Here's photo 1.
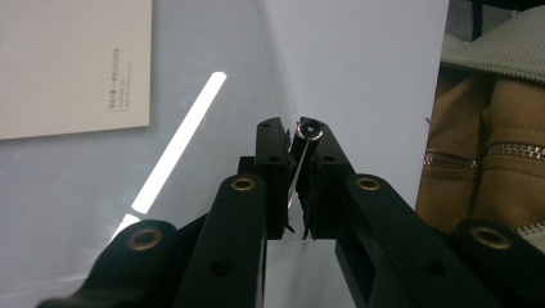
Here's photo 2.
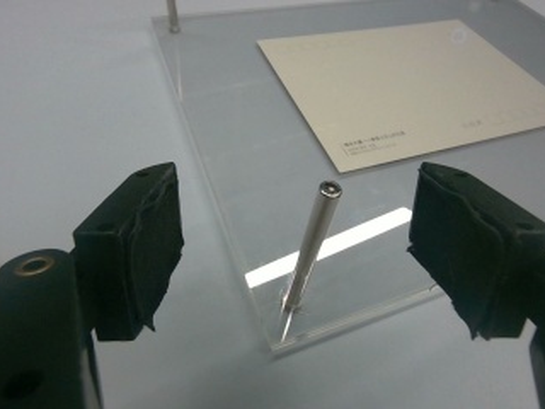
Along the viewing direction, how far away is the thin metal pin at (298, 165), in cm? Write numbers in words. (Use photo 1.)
nine centimetres
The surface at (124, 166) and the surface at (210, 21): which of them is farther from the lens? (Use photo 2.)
the surface at (210, 21)
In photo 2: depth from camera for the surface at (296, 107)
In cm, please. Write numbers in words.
twenty-three centimetres
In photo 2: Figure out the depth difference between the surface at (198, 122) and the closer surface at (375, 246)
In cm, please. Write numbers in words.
four centimetres
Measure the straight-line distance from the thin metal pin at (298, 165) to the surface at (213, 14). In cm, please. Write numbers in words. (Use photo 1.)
fourteen centimetres
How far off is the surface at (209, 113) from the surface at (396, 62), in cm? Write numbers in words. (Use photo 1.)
thirteen centimetres
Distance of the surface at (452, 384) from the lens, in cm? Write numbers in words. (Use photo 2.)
thirteen centimetres
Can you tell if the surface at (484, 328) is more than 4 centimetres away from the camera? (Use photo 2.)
yes
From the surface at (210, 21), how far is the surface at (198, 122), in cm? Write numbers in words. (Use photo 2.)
twelve centimetres
